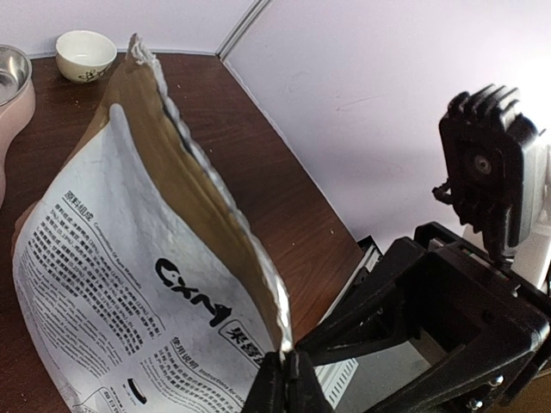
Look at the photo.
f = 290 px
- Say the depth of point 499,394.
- Point 499,394 sits 84 millimetres from the camera.
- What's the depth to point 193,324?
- The depth of point 193,324 is 121 millimetres.
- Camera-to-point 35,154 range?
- The distance from the camera to point 35,154 is 303 millimetres.
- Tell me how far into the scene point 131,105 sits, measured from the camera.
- Along the camera's viewing axis, point 131,105 is 101 millimetres out.
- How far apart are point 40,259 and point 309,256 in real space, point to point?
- Measured point to point, point 40,259 and point 309,256 are 510 millimetres apart.
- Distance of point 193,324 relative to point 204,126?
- Taking depth into account, point 204,126 and point 193,324 are 522 millimetres apart.
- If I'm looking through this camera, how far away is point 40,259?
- The distance between the lens and point 40,259 is 111 millimetres.
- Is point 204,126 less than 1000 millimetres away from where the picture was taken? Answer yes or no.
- Yes.
